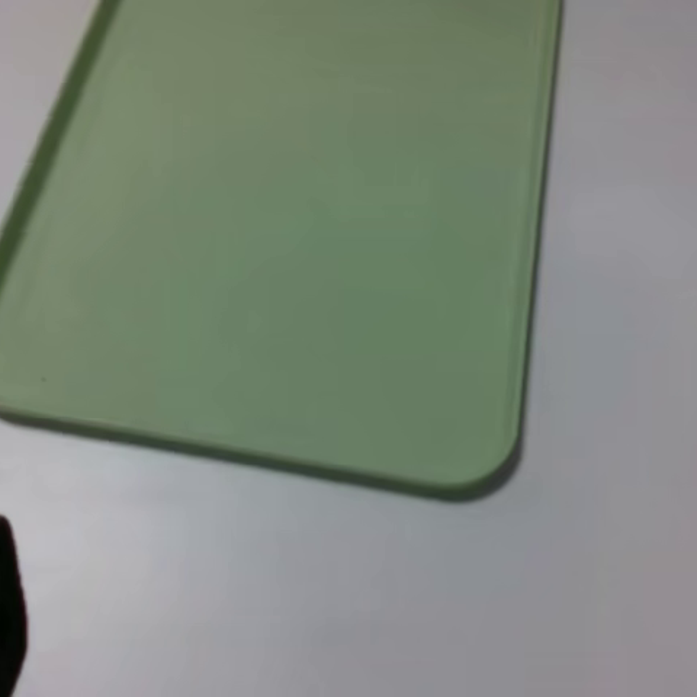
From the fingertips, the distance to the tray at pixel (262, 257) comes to 332 mm.
